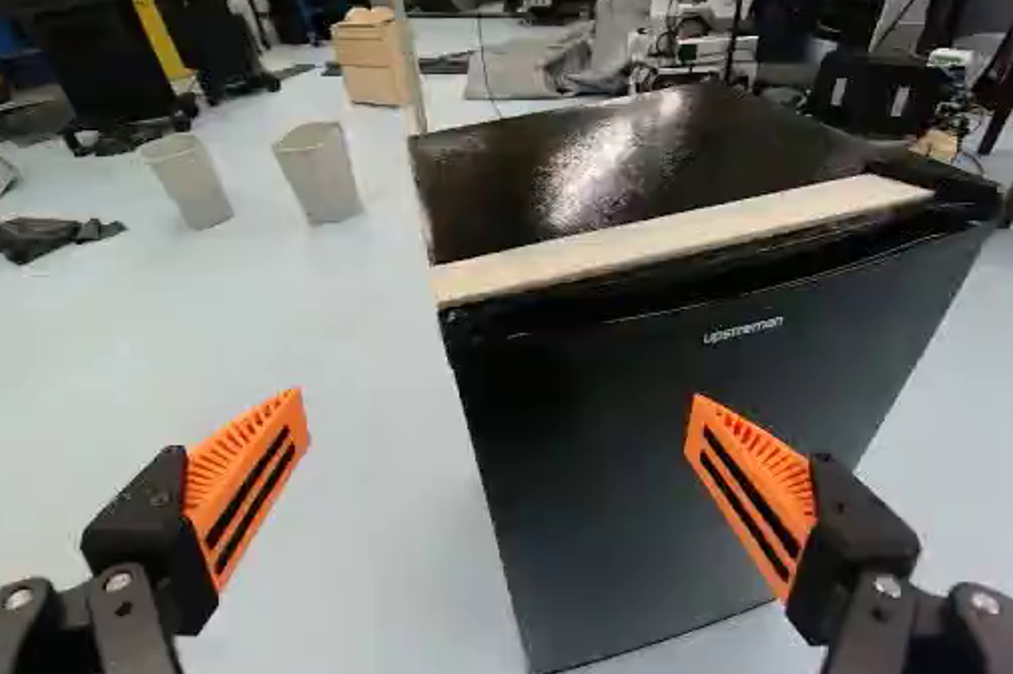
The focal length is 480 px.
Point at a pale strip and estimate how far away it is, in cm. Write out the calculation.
Position in the image: (685, 243)
Opposite edges: (434, 288), (915, 186)
Apparent span = sqrt((915 - 434)^2 + (288 - 186)^2) = 492 px
True span: about 42.4 cm
Distance = focal length * true span / apparent span = 480 * 42.4 / 492 = 41.4 cm
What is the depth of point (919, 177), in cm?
41.3
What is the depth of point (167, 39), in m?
4.094
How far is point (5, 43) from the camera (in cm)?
377.2
